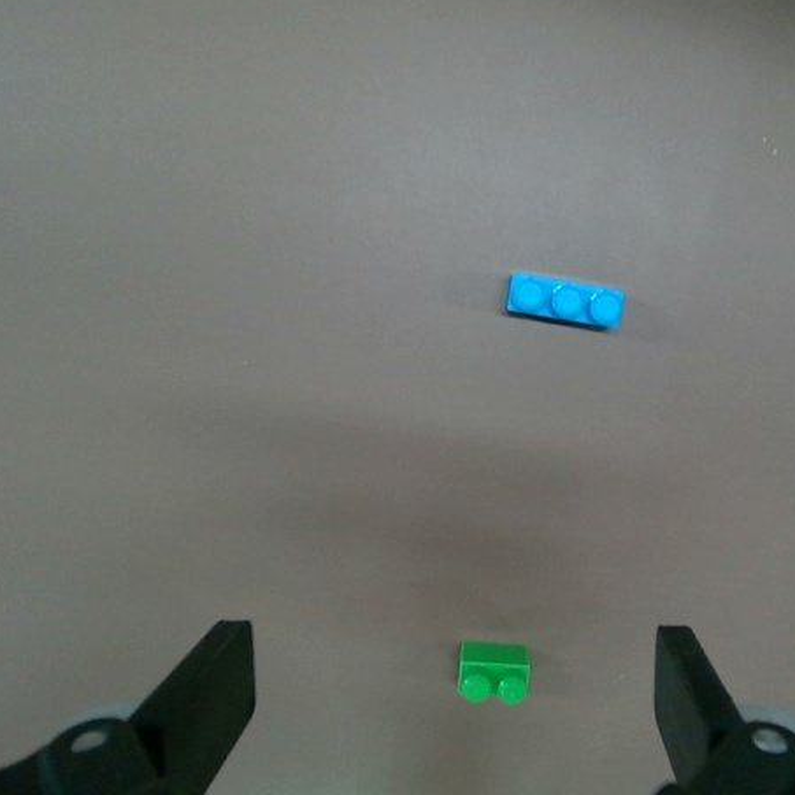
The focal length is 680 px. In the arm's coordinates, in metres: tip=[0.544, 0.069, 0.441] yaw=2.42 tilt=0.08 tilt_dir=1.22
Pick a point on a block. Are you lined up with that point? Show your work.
Block: at (571, 302)
Spot straight below the gripper: (475, 371)
Error right in the picture ≈ 0.080 m
Error up in the picture ≈ 0.061 m
Picture right, in the arm's axes = (cos(yaw), sin(yaw)) = (cos(2.42), sin(2.42)) = (-0.751, 0.661)
Picture up, in the arm's axes = (-sin(yaw), cos(yaw)) = (-0.661, -0.751)
Move = error right × picture right + error up × picture up = 0.080 × (-0.751, 0.661) + 0.061 × (-0.661, -0.751) = (-0.100, 0.007) m
Goal = tip + move = (0.544, 0.069) + (-0.100, 0.007) = (0.444, 0.076) m
Length of the move = √((-0.100)² + 0.007²) = 0.100 m
Lined up (within 0.02 m)? 0.100 ≥ 0.02, so no
